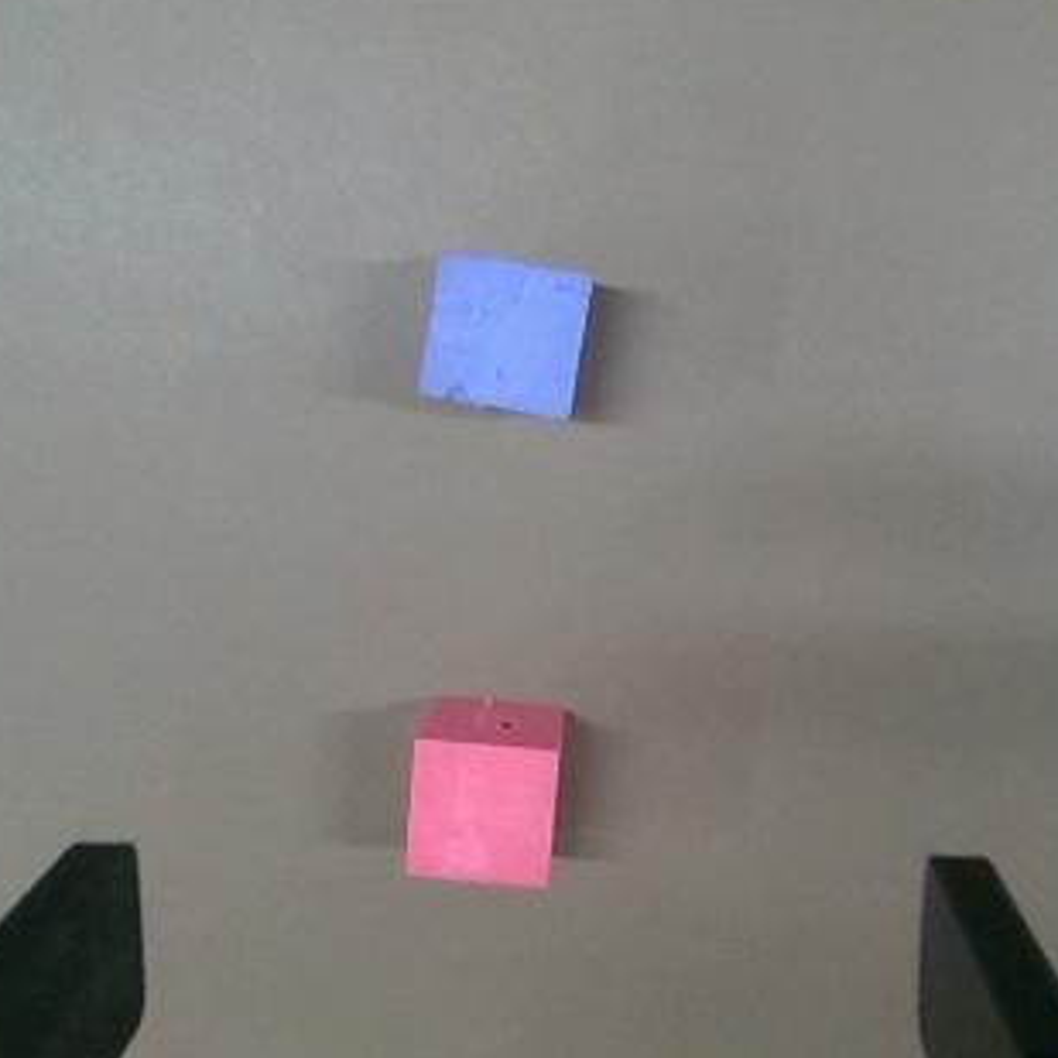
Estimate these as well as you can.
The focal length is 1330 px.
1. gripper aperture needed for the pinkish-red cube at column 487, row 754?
About 2.4 in.
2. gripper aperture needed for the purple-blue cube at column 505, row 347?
About 2.4 in.
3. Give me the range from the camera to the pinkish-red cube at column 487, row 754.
About 21.4 in.
